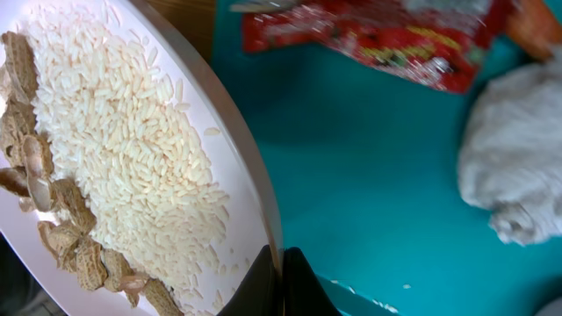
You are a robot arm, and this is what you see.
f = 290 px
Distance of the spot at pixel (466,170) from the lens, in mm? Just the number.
158

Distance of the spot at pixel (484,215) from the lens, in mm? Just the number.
186

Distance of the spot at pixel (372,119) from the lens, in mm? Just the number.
193

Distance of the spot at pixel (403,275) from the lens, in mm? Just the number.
224

